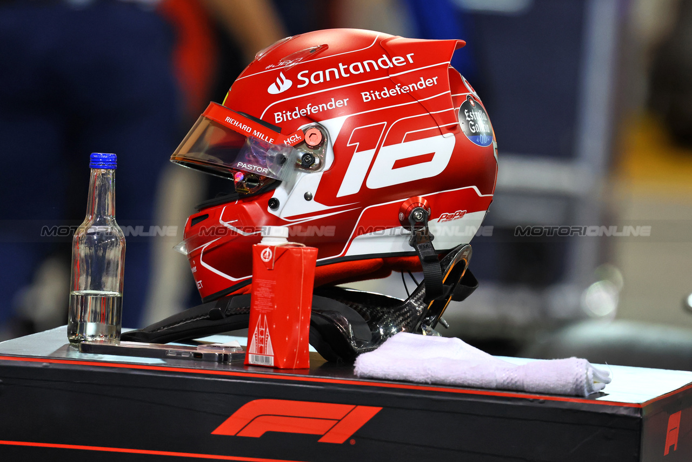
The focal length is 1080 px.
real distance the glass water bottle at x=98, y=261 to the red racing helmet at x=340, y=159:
27 cm.
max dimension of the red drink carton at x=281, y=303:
13 cm.
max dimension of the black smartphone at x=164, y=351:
16 cm.
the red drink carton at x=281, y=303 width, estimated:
6 cm.
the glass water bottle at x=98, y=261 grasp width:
5 cm.
